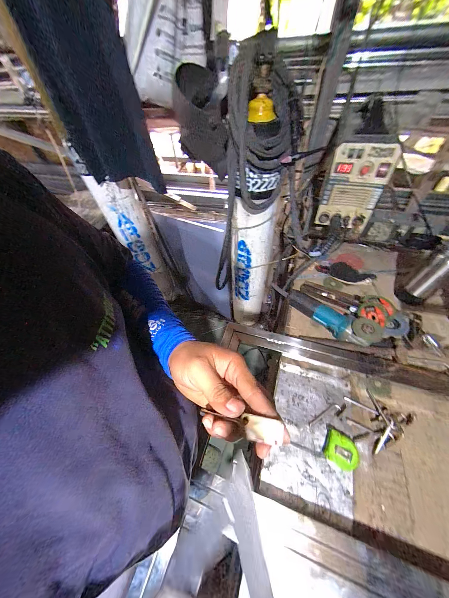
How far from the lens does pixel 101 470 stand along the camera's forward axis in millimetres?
173

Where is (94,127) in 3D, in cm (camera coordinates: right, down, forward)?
(-50.8, -67.0, 79.4)

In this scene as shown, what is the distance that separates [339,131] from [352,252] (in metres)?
0.459

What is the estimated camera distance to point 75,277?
280mm

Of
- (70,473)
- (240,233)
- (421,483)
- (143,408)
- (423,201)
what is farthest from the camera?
(423,201)

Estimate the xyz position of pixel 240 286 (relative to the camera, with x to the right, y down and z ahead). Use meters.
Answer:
(0.097, -0.078, 1.248)

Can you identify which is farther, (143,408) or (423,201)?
(423,201)

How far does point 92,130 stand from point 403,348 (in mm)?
1329

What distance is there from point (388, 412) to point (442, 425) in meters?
0.116

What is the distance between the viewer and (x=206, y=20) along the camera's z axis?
1.980 ft

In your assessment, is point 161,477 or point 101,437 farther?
point 161,477

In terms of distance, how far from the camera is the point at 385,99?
2.187 feet

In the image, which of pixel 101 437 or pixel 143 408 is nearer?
pixel 101 437

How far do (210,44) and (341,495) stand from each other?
46.15 inches

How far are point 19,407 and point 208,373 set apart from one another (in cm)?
14.7

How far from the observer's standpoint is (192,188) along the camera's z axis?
1.540m

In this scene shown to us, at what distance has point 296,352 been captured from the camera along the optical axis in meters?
0.587

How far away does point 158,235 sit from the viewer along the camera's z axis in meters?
1.426

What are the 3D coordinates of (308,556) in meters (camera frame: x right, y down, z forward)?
(0.148, 0.454, 0.358)

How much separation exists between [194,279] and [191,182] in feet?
2.558

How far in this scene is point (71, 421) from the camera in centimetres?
15.9

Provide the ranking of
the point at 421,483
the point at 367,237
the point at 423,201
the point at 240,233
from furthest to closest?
the point at 423,201
the point at 240,233
the point at 367,237
the point at 421,483

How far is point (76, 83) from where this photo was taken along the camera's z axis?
2.285 feet
